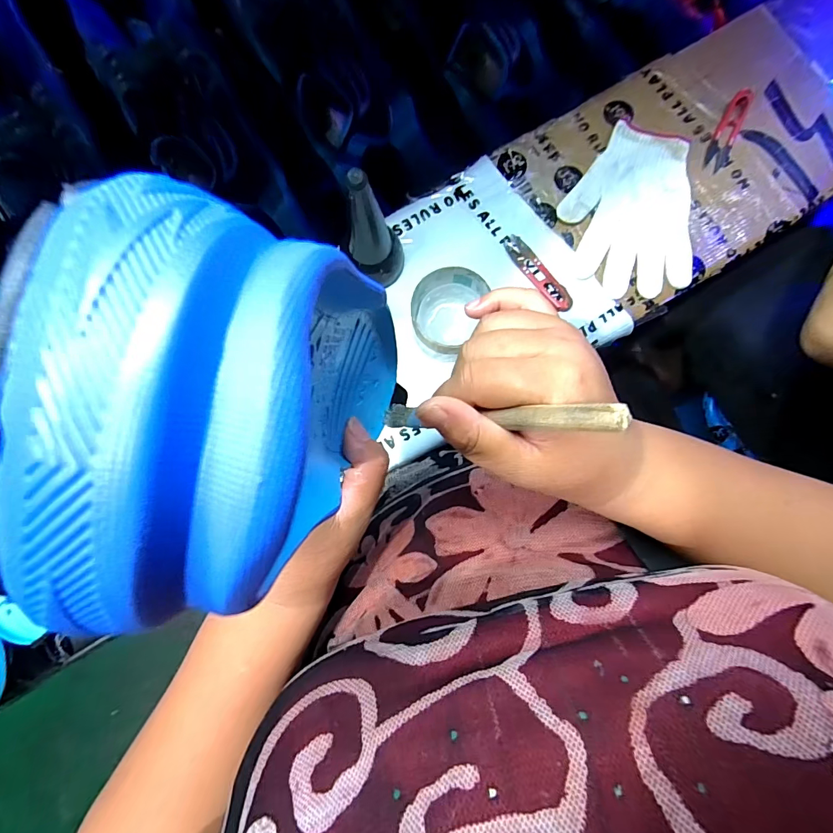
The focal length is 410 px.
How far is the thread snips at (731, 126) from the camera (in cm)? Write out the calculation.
Edges: (746, 88), (713, 173)
True size across the line of sight ~ 10.5 cm
Size in pixels = sqrt((746 - 713)**2 + (173 - 88)**2) = 91 px
Depth = focal length * true size / size in pixels = 410 * 10.5 / 91 = 47.3 cm
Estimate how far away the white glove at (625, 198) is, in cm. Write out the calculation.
Edges: (619, 120), (619, 299)
True size across the line of sight ~ 20.1 cm
Size in pixels = 299 - 120 = 179 px
Depth = focal length * true size / size in pixels = 410 * 20.1 / 179 = 46.0 cm
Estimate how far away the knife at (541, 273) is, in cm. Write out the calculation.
Edges: (505, 237), (569, 310)
True size across the line of sight ~ 10.7 cm
Size in pixels = sqrt((569 - 505)**2 + (310 - 237)**2) = 97 px
Depth = focal length * true size / size in pixels = 410 * 10.7 / 97 = 45.2 cm
